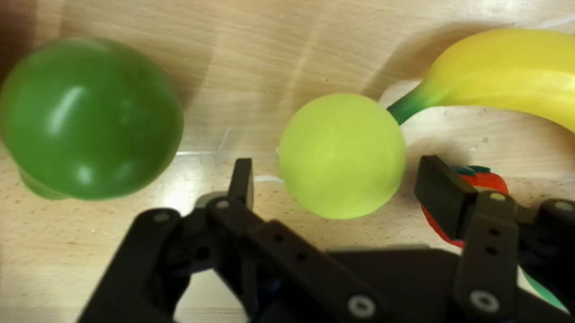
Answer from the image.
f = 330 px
Seen from the camera, the dark green fruit seen at (90,118) lies at a depth of 114 millimeters.
The camera sees the yellow-green ball seen at (343,154) at a depth of 135 millimeters.
The actual distance between pixel (515,212) and the yellow-green ball seen at (343,154) is close to 62 millimeters.
The estimated distance from the dark green fruit seen at (90,118) to pixel (376,240) is 186 millimeters.
The distance from the camera to pixel (368,111) is 145 millimeters.
